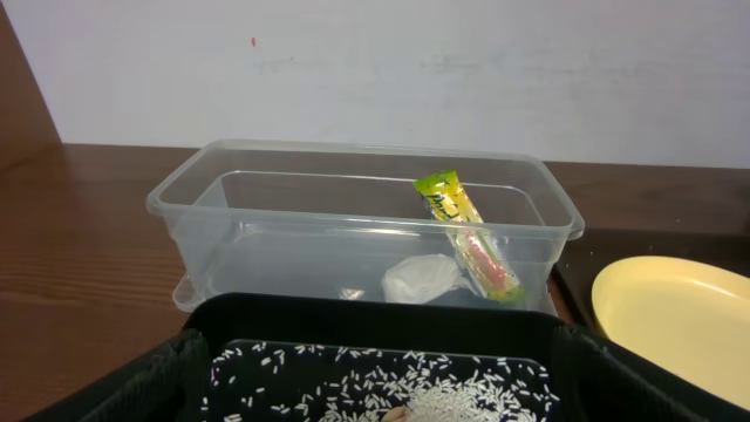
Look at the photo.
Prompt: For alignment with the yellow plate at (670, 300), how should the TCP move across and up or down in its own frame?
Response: right by 10.3 inches, down by 5.8 inches

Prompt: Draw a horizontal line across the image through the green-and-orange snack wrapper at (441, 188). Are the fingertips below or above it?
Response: below

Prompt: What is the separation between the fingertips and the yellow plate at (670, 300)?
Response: 14.1 inches

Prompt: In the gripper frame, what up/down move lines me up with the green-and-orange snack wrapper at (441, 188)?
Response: down by 2.3 inches

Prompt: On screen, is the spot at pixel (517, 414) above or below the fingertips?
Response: below

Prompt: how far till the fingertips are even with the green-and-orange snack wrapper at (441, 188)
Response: 9.6 inches

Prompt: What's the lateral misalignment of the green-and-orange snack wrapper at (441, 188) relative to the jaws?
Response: right by 2.2 inches

